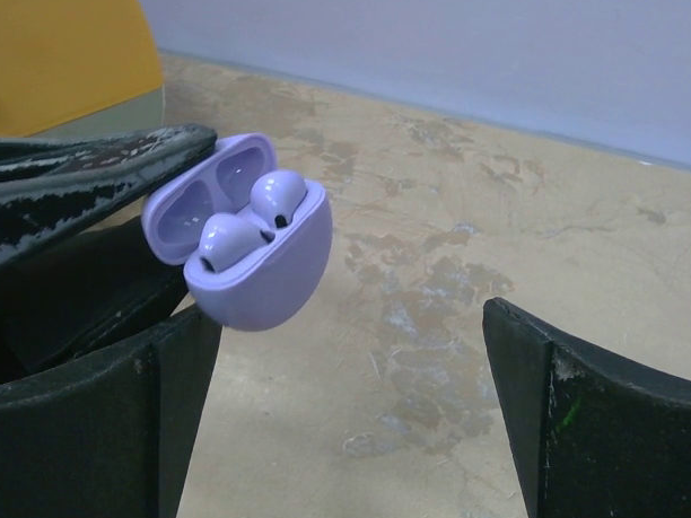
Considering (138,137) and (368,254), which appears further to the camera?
(368,254)

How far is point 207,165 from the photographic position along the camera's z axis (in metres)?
0.117

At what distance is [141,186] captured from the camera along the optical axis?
0.353 ft

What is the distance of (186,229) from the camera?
11.9cm

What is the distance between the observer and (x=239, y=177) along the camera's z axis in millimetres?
131

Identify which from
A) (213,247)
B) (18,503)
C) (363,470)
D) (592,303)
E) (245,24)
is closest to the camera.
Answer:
(18,503)

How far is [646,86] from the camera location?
1.271ft

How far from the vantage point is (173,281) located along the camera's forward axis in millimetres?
122

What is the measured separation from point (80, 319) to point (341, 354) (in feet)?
0.666

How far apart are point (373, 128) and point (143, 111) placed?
8.29 inches

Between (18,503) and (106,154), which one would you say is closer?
(18,503)

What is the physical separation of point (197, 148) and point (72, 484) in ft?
0.258

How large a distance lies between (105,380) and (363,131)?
39.0cm

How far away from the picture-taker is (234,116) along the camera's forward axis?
0.456 m

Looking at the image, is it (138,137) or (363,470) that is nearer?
(138,137)

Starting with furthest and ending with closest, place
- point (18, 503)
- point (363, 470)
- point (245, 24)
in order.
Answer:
point (245, 24) → point (363, 470) → point (18, 503)

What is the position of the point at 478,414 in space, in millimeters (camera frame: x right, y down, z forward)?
(82, 97, 272)

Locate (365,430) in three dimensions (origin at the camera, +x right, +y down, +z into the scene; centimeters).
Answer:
(1.2, 10.4, 26.8)

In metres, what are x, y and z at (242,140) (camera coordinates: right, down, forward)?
(-0.029, -0.033, 0.124)

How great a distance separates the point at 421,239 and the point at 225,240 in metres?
0.262

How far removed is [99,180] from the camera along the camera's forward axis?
0.100 meters

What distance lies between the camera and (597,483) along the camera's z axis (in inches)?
3.11

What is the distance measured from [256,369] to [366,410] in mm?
77
